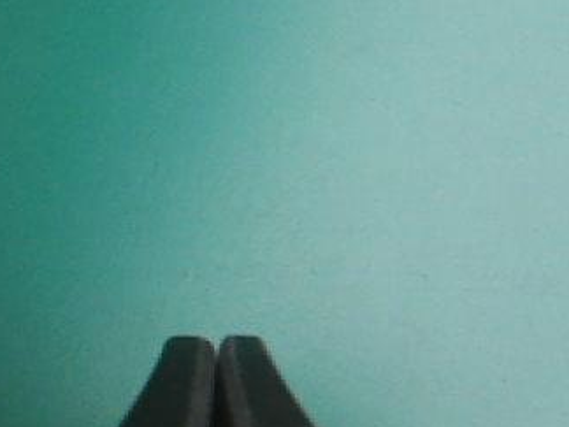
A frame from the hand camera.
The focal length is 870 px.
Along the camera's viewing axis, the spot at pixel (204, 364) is 0.11 m out.
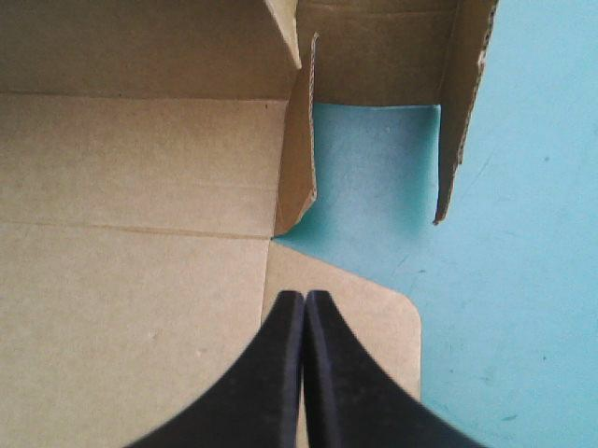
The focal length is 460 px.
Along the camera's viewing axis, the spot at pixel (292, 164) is 0.28 m out.
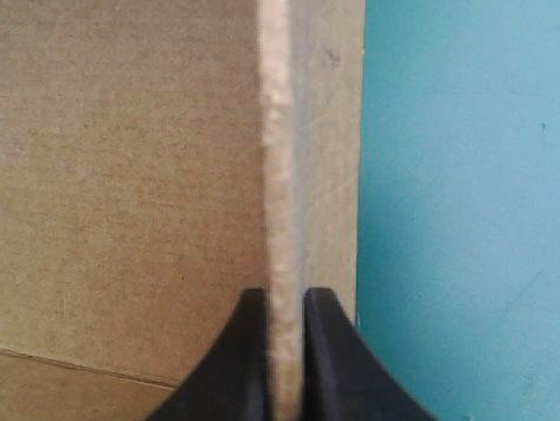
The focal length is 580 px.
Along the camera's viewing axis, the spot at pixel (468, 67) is 0.37 m out.
